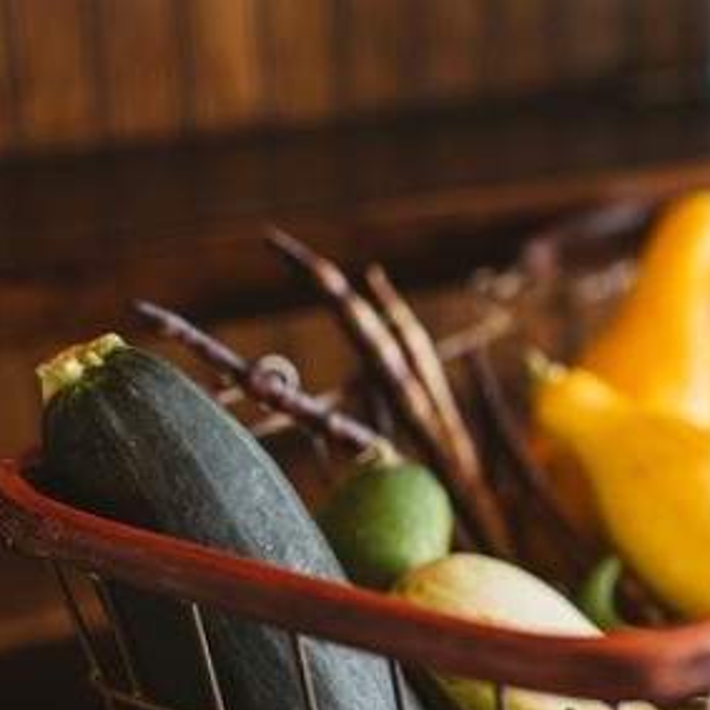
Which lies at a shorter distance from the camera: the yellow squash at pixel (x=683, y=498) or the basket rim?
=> The basket rim
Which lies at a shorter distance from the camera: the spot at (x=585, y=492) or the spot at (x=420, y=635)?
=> The spot at (x=420, y=635)
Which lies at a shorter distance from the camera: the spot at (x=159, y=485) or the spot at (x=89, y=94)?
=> The spot at (x=159, y=485)
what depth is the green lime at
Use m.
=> ~1.070 m
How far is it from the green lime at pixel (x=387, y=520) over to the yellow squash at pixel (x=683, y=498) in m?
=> ~0.132 m
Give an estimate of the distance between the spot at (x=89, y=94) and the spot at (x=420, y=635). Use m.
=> ~0.719 m
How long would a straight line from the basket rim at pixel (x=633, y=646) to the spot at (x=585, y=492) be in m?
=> ~0.369 m
